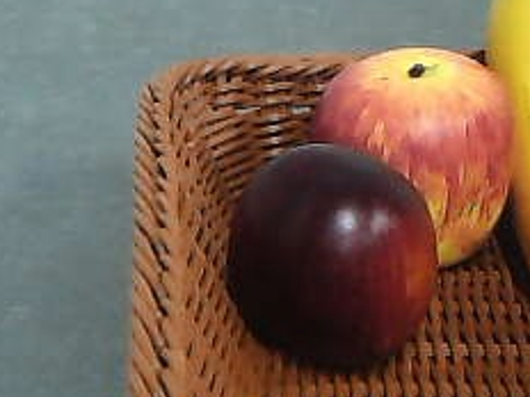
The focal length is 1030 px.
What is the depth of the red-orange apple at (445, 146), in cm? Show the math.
Actual span ≈ 6.9 cm
Edges: (357, 61), (503, 202)
Apparent span = √((503 − 357)² + (202 − 61)²) = 203 px
Distance = focal length × actual span ÷ apparent span = 1030 × 6.9 ÷ 203 = 35.0 cm
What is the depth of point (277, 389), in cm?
31.6
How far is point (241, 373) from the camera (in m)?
0.306
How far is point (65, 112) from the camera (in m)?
0.514
